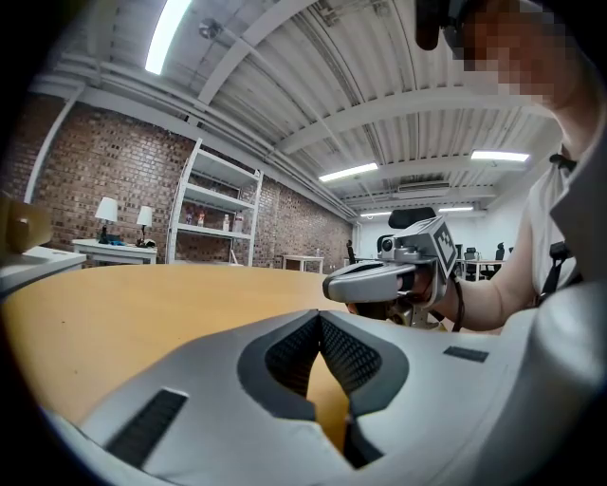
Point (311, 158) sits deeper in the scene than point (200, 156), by 1.62m.
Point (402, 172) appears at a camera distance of 2.73m.
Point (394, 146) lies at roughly 2.30m from the camera.
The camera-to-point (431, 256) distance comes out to 0.14m.
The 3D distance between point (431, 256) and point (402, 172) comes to 3.53m.
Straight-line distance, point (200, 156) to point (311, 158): 2.21m.
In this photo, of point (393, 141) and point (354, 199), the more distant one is point (354, 199).
